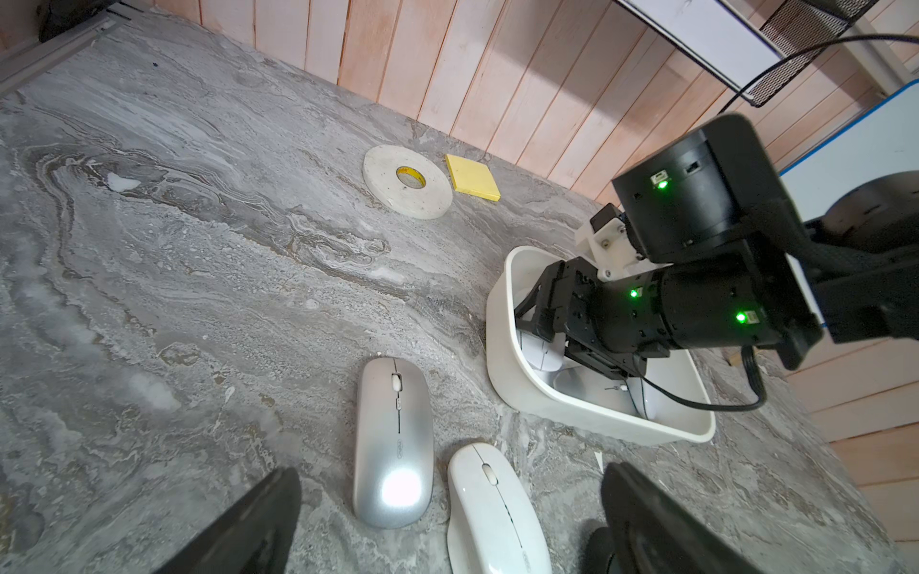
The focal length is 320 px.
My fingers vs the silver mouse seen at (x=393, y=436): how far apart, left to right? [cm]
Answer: left 3.9 centimeters
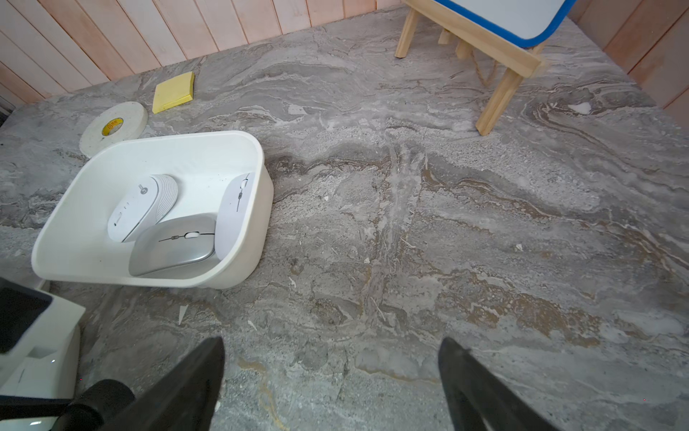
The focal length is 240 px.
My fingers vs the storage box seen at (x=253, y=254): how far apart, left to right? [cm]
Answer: left 7.9 centimeters
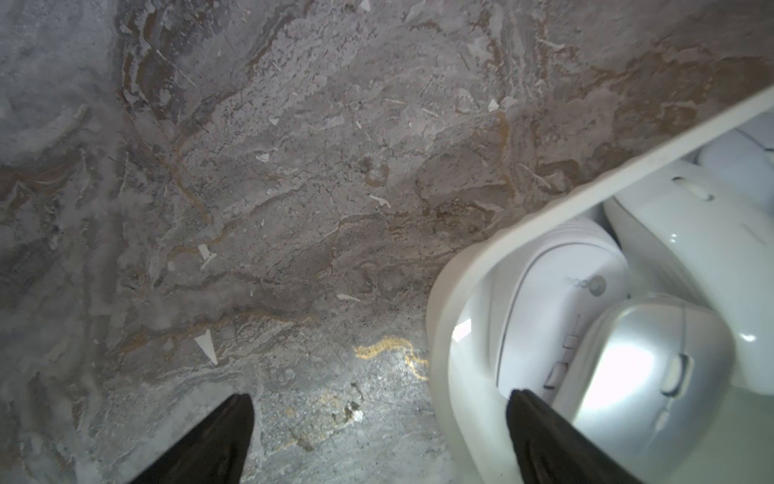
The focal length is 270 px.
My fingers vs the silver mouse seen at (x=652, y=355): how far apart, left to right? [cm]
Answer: right 11.0 centimeters
